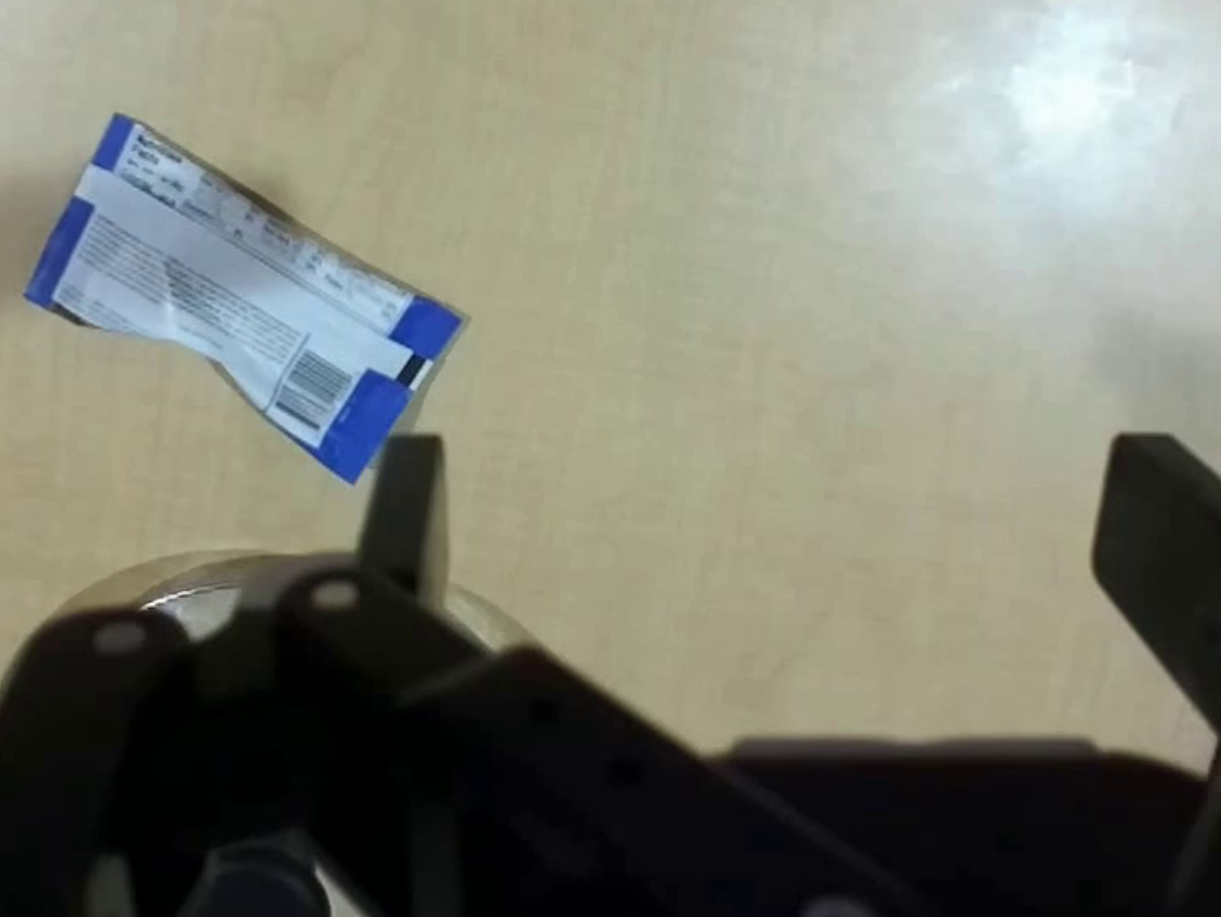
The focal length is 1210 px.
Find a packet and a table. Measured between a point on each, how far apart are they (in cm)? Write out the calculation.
Packet: pixel (230, 292), depth ≈ 41.8 cm
Table: pixel (778, 249), depth ≈ 43.9 cm
Difference across the image ≈ 19.3 cm
Depth difference = 43.9 - 41.8 = 2.1 cm
Total distance = sqrt(difference across the image^2 + depth difference^2) = sqrt(19.3^2 + 2.1^2) = 19.4 cm
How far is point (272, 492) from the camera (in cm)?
45.7
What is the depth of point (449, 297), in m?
0.440
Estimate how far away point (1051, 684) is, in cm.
48.2
